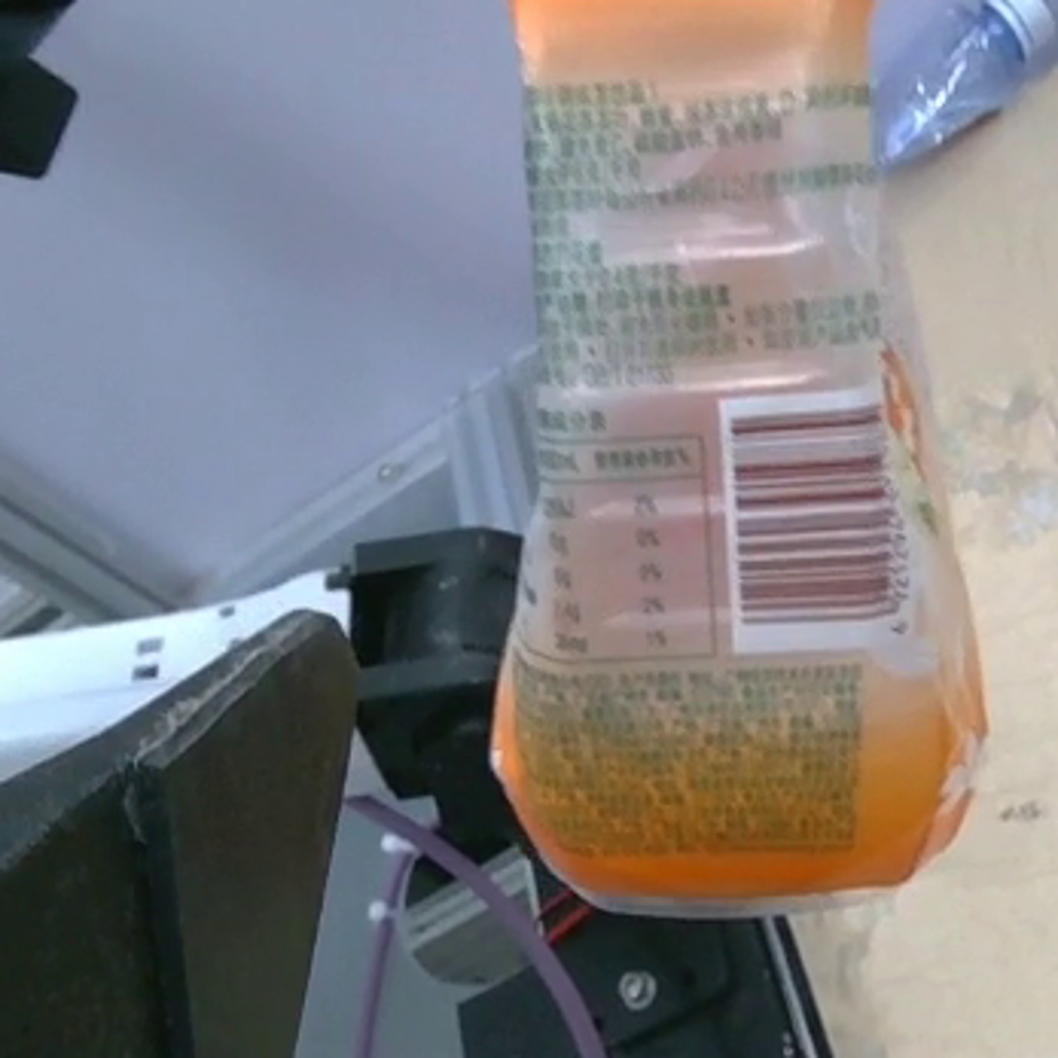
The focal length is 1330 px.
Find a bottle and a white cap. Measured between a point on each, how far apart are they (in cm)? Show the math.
Bottle: pixel (961, 71), depth ≈ 60.3 cm
White cap: pixel (1016, 1), depth ≈ 59.8 cm
Offset in the image plane ≈ 3.9 cm
Depth offset = 60.3 - 59.8 = 0.5 cm
Total distance = √(offset in the image plane² + depth offset²) = √(3.9² + 0.5²) = 3.9 cm
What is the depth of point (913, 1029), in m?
0.459
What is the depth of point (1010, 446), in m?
0.562
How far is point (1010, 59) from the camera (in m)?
0.606
